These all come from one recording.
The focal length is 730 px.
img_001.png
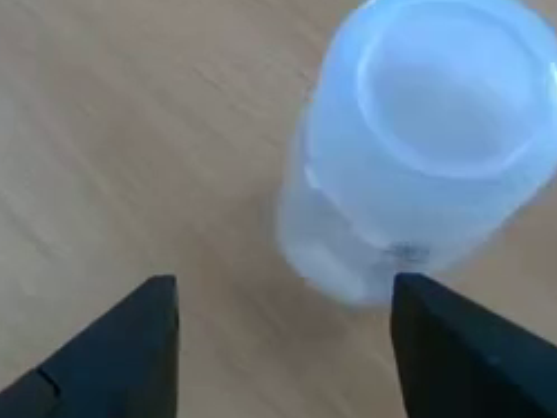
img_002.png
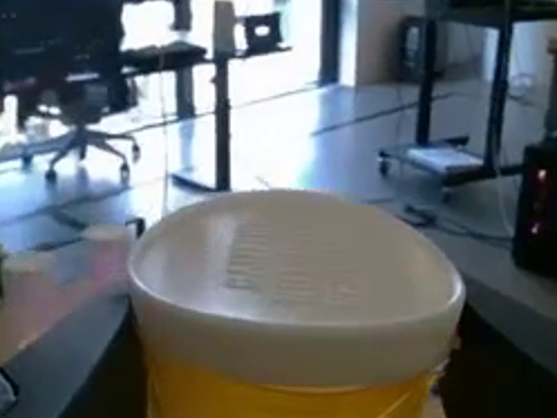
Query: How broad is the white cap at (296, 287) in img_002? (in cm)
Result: 4.2 cm.
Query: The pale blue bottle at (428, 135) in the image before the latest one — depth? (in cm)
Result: 9.1 cm.
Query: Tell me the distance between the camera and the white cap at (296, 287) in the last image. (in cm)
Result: 9.1 cm.
